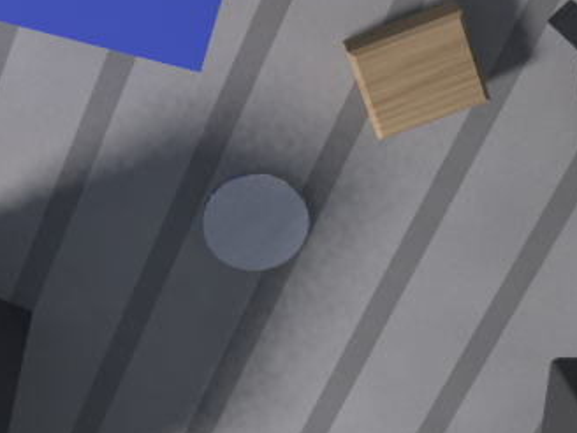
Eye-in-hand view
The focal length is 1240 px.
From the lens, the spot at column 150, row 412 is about 30 centimetres away.
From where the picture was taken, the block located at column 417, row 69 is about 26 centimetres away.
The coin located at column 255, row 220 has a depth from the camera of 28 centimetres.
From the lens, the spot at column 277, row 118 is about 27 centimetres away.
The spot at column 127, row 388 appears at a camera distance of 30 centimetres.
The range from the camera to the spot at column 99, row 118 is 27 centimetres.
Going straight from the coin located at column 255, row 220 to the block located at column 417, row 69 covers 5 centimetres.
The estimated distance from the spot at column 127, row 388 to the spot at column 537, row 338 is 10 centimetres.
